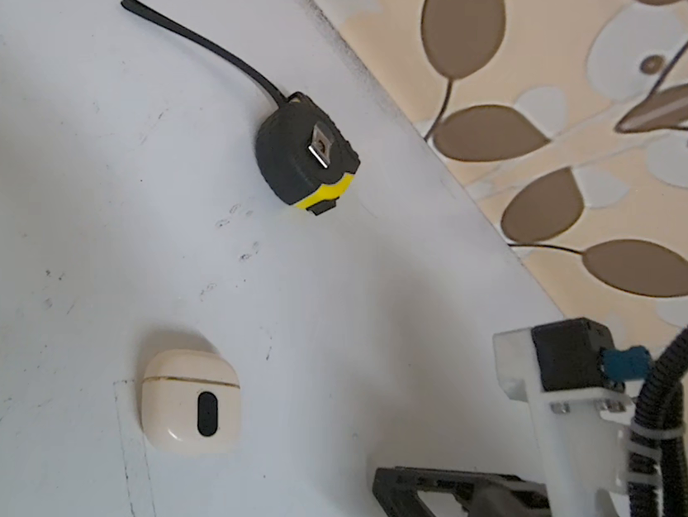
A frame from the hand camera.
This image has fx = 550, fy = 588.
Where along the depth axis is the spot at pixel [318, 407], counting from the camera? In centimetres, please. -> 35 cm
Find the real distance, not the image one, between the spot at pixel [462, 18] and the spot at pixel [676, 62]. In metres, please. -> 0.17 m
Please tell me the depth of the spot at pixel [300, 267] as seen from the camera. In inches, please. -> 15 in
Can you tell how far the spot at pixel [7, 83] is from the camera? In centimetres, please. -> 24 cm
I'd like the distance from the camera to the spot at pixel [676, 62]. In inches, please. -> 21 in
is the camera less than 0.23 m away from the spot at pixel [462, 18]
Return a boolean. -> false
